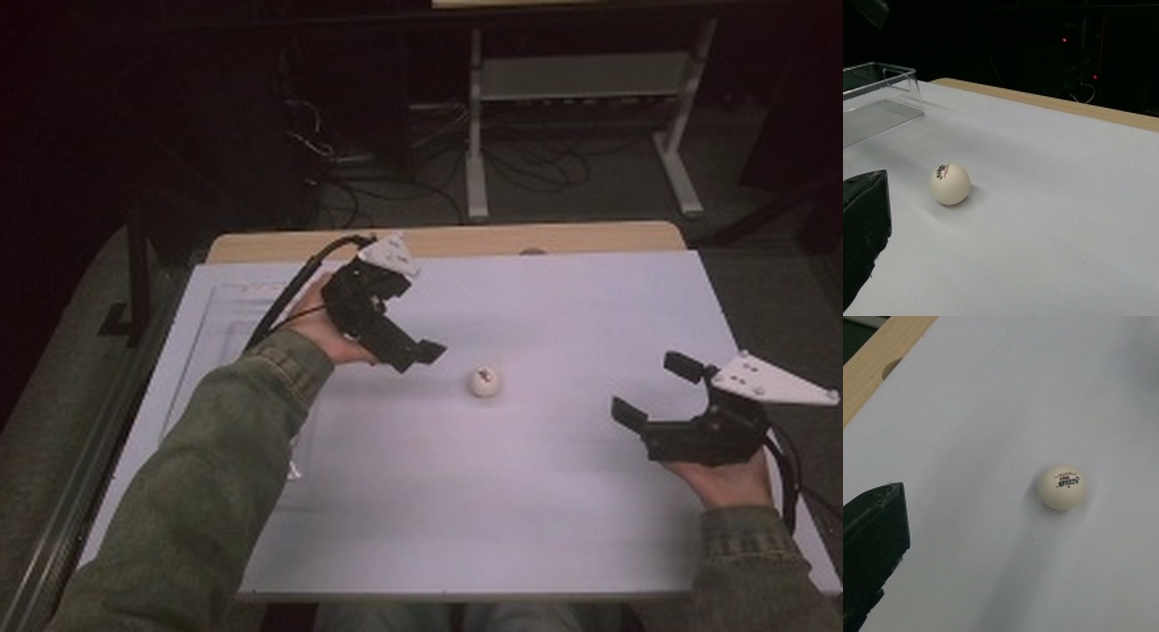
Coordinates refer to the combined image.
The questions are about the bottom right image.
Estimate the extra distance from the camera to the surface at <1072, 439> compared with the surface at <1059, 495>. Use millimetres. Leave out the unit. 62
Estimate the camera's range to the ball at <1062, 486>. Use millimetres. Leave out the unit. 228
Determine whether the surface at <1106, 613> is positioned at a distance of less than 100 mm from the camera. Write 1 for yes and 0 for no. 0
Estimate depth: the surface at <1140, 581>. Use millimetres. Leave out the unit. 224
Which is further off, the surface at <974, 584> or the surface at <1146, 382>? surface at <1146, 382>
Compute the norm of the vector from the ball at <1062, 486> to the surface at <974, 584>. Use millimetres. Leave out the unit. 111
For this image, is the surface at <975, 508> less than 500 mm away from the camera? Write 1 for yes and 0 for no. 1
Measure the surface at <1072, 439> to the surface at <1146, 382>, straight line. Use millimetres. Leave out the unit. 114
